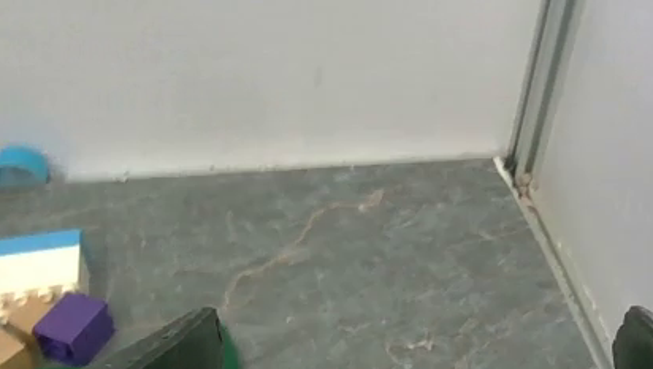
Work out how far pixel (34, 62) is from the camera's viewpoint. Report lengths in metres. about 0.621 metres
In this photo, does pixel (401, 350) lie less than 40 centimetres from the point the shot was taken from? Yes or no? no
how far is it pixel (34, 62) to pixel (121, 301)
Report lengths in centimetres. about 22.1 centimetres
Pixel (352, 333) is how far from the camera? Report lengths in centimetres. about 52.3 centimetres
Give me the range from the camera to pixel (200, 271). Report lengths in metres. about 0.577 metres
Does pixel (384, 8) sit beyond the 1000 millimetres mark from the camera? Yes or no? no
